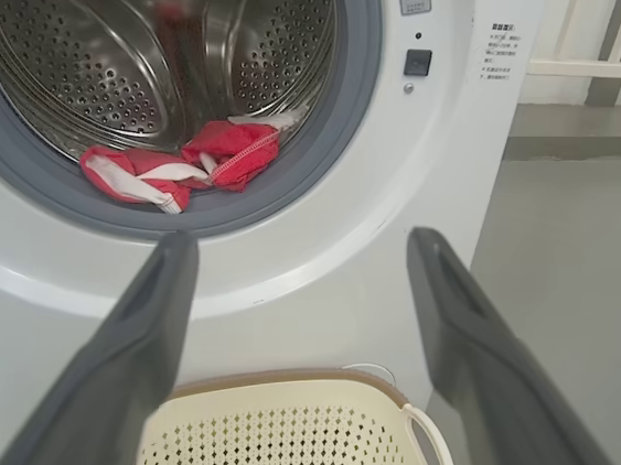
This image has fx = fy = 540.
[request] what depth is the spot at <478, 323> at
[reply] about 77 mm
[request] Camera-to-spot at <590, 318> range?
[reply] about 936 mm
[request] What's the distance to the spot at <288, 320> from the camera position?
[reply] about 543 mm
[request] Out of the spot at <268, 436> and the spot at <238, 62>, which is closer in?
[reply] the spot at <268, 436>
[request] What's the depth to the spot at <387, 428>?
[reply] about 576 mm
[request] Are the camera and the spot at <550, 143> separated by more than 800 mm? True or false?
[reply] true
